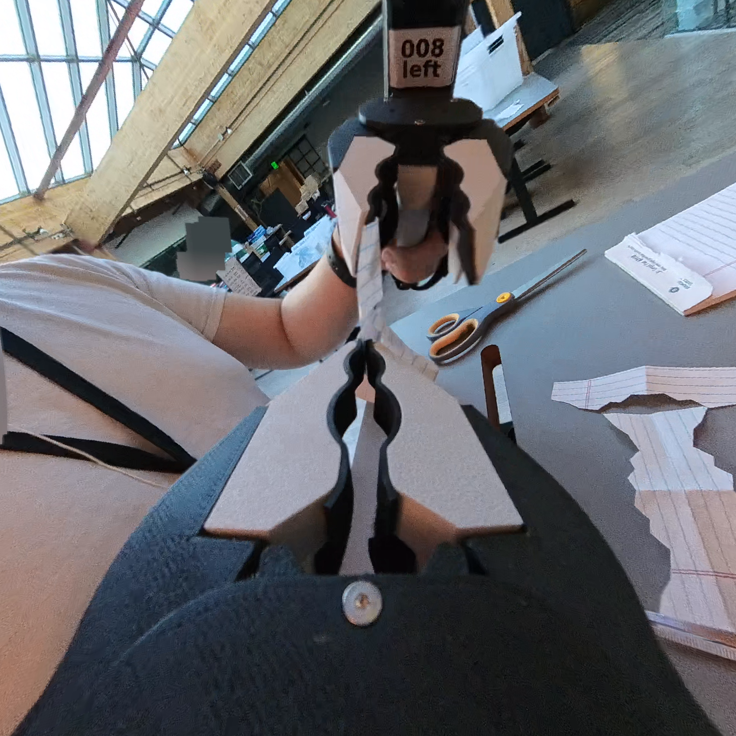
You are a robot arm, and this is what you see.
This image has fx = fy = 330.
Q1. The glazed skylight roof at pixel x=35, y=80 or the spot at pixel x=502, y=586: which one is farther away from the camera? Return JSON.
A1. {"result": "glazed skylight roof at pixel x=35, y=80"}

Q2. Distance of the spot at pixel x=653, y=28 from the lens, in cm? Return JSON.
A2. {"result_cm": 408.2}

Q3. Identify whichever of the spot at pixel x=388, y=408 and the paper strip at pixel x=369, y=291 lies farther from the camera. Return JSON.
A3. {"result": "paper strip at pixel x=369, y=291"}

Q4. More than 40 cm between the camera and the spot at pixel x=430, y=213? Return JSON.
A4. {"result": false}

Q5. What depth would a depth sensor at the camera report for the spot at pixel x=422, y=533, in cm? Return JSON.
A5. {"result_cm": 6.9}

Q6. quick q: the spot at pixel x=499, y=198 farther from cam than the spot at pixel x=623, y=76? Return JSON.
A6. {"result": false}

